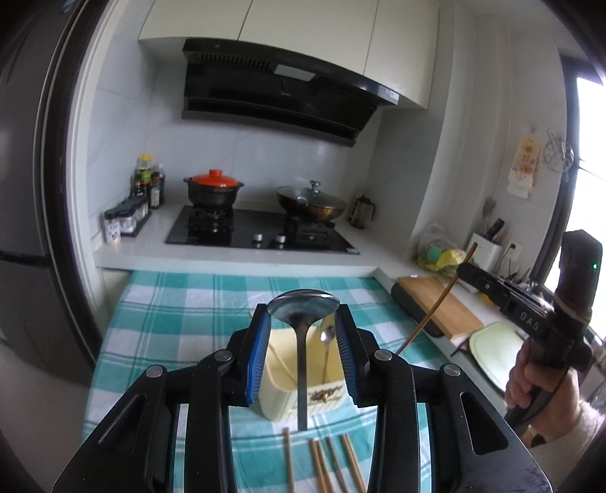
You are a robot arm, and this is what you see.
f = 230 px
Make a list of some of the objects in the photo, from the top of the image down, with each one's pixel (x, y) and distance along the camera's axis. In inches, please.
- black range hood: [251, 83], 31.0 in
- black pot: [208, 196], 32.2 in
- black pot: [310, 204], 34.9 in
- black gas stove: [229, 228], 35.1 in
- wooden cutting board: [451, 317], 24.1 in
- metal spoon: [327, 335], 16.6 in
- cream plastic container: [277, 396], 11.7 in

